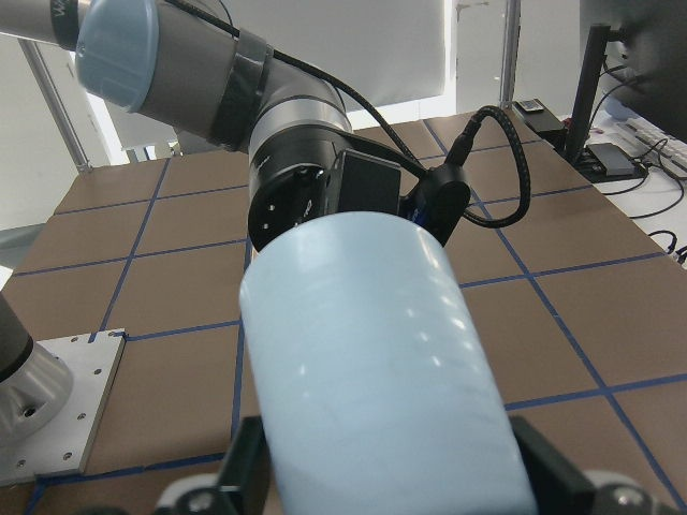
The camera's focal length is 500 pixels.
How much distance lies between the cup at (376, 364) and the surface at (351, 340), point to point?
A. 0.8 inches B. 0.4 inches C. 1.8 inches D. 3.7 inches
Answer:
B
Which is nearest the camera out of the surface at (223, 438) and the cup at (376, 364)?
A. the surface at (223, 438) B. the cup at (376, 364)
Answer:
B
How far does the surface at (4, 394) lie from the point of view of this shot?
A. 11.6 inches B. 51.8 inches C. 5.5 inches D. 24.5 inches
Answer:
D
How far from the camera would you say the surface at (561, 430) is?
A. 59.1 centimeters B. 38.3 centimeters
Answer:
A
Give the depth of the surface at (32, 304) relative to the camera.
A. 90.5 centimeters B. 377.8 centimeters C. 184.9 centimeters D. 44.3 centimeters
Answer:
A
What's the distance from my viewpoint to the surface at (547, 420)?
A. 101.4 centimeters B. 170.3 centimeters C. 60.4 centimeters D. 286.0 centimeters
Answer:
C
